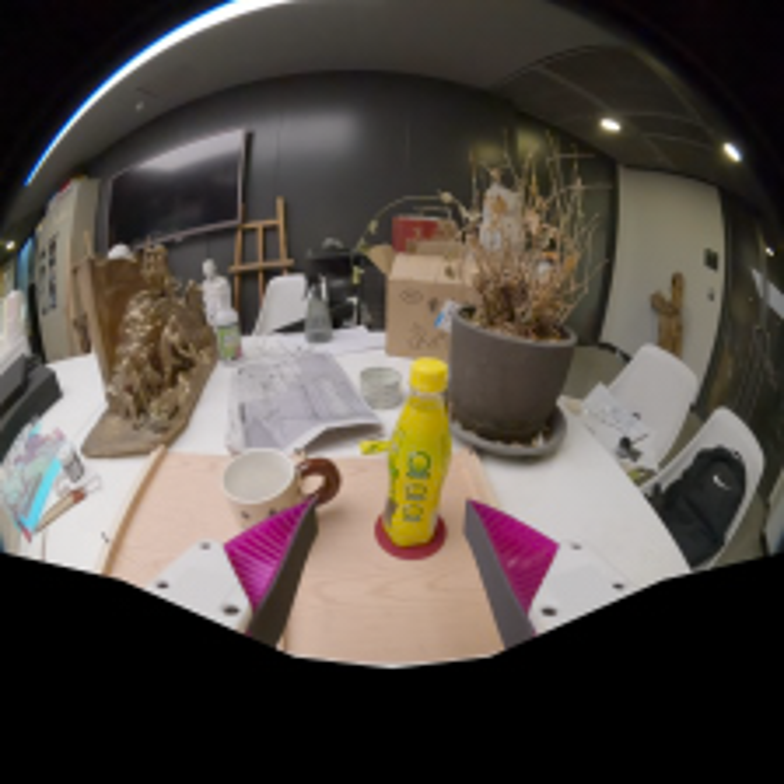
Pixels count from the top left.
Let's figure out how wide the yellow bottle at (421, 446) is. Reply in plain English.
The yellow bottle at (421, 446) is approximately 5cm in width.
